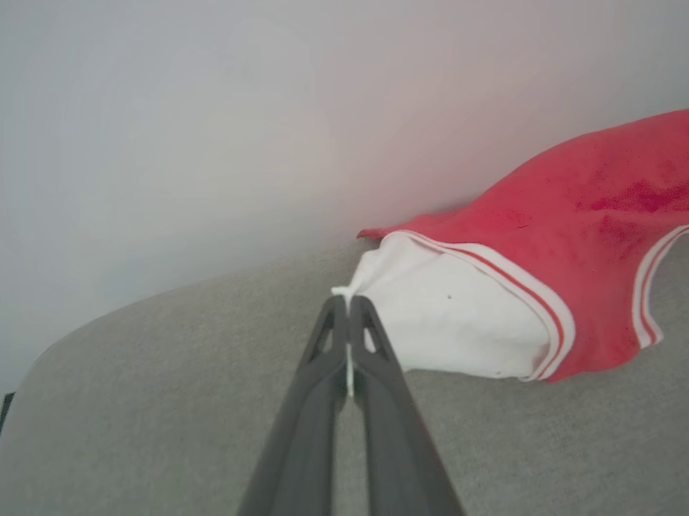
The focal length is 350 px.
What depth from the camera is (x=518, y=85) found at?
312 mm

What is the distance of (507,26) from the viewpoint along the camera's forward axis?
0.871ft

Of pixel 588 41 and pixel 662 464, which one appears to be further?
pixel 588 41

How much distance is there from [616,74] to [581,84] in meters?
0.037

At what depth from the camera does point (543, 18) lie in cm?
26.6

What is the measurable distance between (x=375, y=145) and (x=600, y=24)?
21.7 centimetres

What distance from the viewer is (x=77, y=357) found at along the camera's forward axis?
27.2 centimetres

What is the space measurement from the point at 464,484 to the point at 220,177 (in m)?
0.307

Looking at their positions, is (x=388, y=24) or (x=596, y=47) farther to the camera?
(x=596, y=47)

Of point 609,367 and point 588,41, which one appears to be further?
point 588,41

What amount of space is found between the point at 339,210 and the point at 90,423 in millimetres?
287

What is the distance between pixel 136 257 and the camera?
0.405 m

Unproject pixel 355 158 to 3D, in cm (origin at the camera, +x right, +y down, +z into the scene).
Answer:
(1.1, -9.9, 34.5)

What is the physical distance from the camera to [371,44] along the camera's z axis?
0.258 metres

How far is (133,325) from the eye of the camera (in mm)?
277

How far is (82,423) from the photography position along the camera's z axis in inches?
9.45

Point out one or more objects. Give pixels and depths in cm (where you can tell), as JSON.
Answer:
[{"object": "pale wall", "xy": [112, 143], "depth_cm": 28.6}, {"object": "garment", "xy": [614, 215]}]

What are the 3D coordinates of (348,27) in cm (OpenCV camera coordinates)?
(0.3, -16.6, 24.5)
